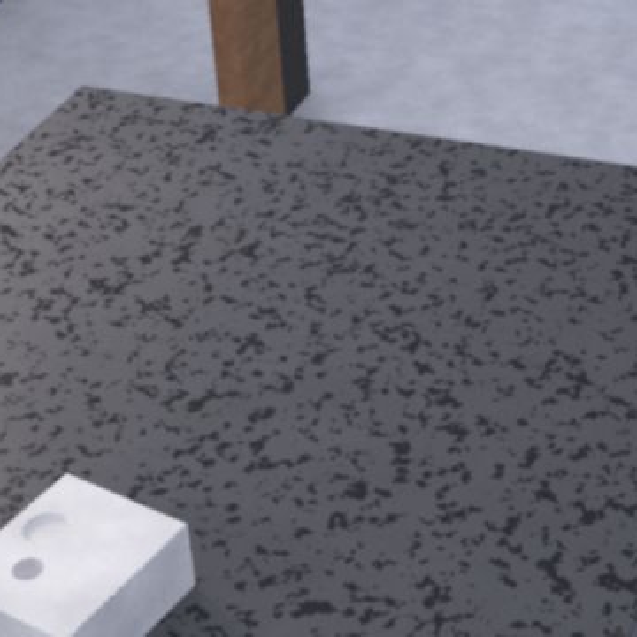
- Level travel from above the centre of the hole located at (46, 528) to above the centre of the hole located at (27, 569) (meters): 0.039
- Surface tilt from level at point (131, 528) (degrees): 0
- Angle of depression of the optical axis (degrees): 35
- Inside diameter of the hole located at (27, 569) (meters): 0.022
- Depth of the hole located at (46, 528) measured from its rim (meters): 0.004
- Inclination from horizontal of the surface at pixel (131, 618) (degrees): 90
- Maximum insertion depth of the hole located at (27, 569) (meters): 0.009
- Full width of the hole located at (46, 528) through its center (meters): 0.033
